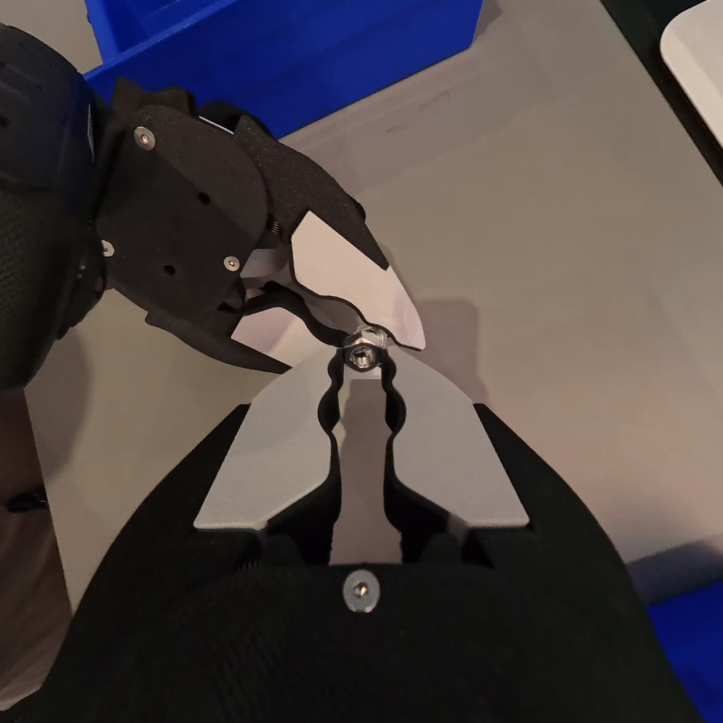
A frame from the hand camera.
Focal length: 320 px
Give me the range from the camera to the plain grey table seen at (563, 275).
23.3 cm

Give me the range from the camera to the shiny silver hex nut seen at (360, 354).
14.5 cm

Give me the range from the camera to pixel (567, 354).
22.6 cm

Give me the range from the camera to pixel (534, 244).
23.9 cm

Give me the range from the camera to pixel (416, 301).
24.8 cm

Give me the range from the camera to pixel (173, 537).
6.1 cm

